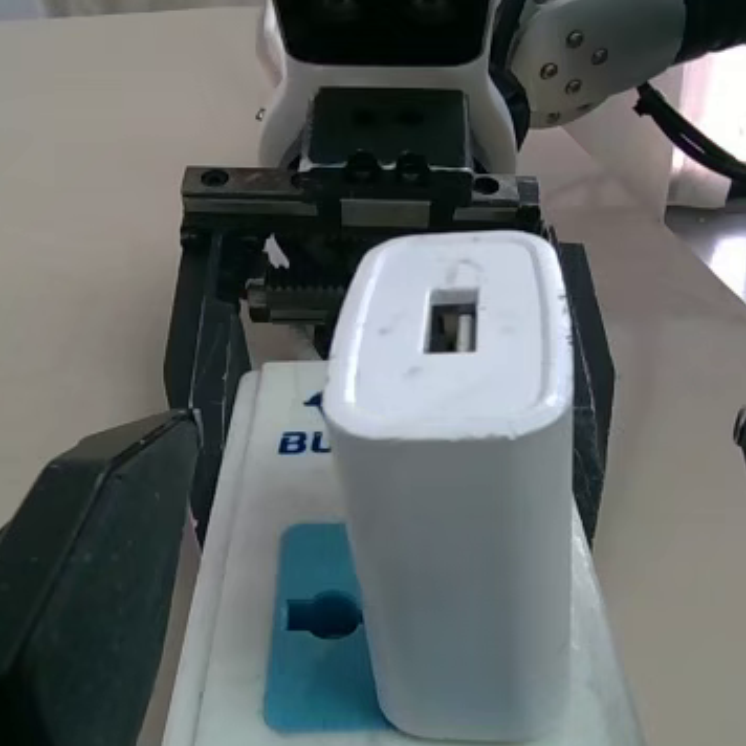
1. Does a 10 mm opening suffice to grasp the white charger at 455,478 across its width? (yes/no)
no
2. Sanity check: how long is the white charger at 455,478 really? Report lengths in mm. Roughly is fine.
roughly 60 mm
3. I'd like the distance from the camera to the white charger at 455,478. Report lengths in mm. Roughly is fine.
roughly 78 mm
